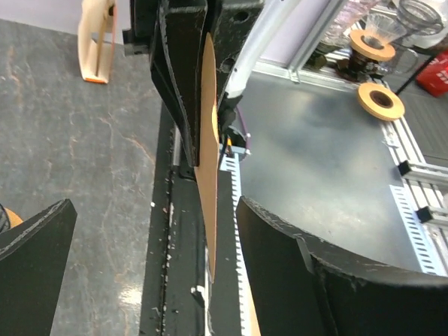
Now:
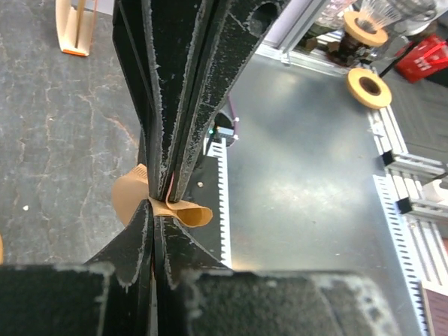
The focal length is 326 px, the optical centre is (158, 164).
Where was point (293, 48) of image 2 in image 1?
[302, 67]
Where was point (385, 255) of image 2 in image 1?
[407, 264]
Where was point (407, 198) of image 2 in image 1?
[427, 207]
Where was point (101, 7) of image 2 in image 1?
[118, 39]
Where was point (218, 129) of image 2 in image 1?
[230, 146]
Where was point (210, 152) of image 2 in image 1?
[223, 167]
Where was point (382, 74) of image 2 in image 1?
[400, 89]
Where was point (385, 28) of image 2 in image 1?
[392, 44]
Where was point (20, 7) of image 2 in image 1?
[47, 43]
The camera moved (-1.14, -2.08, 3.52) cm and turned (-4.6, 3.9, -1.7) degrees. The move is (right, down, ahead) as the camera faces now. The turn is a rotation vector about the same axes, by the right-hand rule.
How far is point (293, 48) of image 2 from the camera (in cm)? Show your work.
Match in image 1: (302, 67)
Lens distortion: small
Without the rotation = (302, 67) rotated by (4.6, -3.9, 1.7) degrees = (283, 45)
Parallax in x = 283 - 293 = -10 px
Pixels from centre = 283 - 158 = 125 px
Depth = (focal length · move right - pixels from centre · move ahead) / parallax = (326 · (-1.14) - 125 · 3.52) / (-10) = (-371.64 - 440) / (-10) = -811.64 / (-10) = 81.2 cm
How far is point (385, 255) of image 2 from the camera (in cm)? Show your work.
Match in image 1: (407, 264)
Lens distortion: small
Without the rotation = (407, 264) rotated by (4.6, -3.9, 1.7) degrees = (366, 239)
Parallax in x = 366 - 385 = -19 px
Pixels from centre = 366 - 158 = 208 px
Depth = (focal length · move right - pixels from centre · move ahead) / parallax = (326 · (-1.14) - 208 · 3.52) / (-19) = (-371.64 - 732.16) / (-19) = -1103.8 / (-19) = 58.1 cm
